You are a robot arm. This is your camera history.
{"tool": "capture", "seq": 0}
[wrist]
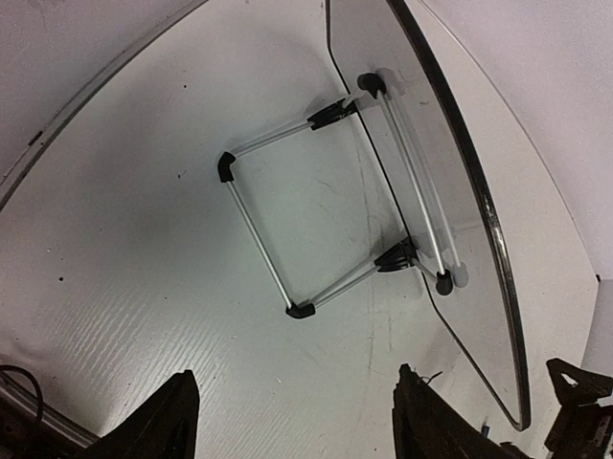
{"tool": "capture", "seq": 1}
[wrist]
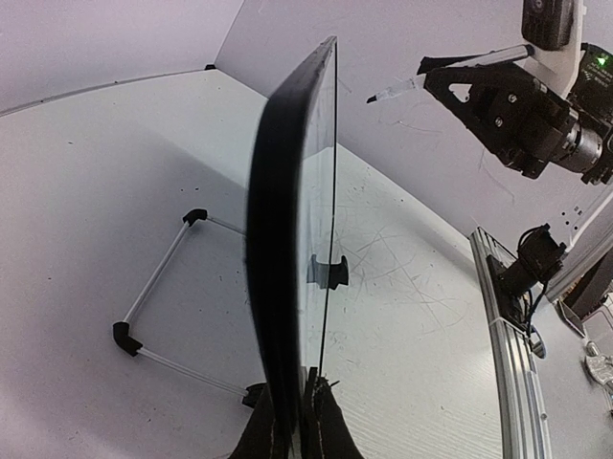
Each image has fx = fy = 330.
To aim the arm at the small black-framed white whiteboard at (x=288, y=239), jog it 0.1 cm left and 6.8 cm up.
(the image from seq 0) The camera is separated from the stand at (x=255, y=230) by 28.2 cm.
